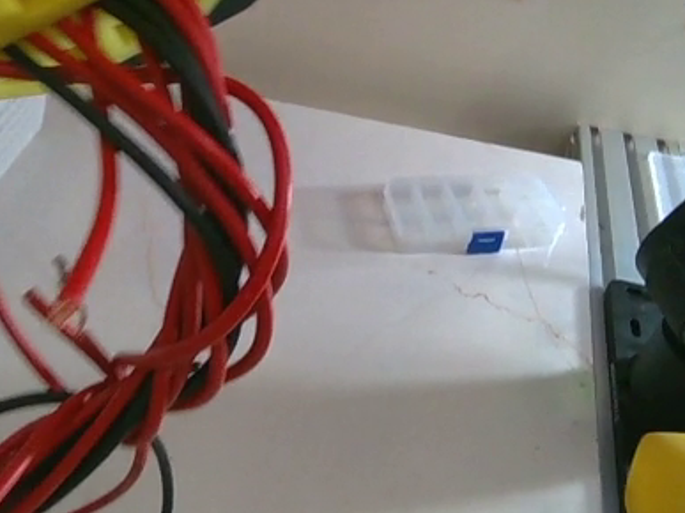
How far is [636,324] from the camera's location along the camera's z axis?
0.492 metres

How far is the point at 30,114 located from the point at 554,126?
47.9 centimetres

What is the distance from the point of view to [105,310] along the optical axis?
0.452 m

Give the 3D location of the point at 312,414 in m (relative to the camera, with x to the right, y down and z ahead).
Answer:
(-0.019, 0.093, 0.417)

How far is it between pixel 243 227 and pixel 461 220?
43.4 cm

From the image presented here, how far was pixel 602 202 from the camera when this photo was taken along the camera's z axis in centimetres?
59.8

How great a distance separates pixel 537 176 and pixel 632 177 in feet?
0.283

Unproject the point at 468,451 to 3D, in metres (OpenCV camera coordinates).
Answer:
(0.070, 0.111, 0.413)

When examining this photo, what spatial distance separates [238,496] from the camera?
1.229 feet

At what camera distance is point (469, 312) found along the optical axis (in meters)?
0.491

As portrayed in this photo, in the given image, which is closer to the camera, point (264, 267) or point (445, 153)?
point (264, 267)

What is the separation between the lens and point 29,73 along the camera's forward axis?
0.116 metres

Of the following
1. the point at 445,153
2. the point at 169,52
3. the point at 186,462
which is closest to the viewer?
the point at 169,52

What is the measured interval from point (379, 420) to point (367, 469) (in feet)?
0.109

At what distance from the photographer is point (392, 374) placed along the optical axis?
0.446 m

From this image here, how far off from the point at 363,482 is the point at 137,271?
21.1 centimetres

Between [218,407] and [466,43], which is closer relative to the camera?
[218,407]

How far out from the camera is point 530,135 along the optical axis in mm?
699

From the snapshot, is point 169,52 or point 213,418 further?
point 213,418

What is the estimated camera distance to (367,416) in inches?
16.60

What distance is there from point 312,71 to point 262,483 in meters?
0.442

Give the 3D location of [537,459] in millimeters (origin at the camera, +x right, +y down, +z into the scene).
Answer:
(109, 115, 416)

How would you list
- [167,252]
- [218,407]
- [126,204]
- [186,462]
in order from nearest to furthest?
1. [186,462]
2. [218,407]
3. [167,252]
4. [126,204]
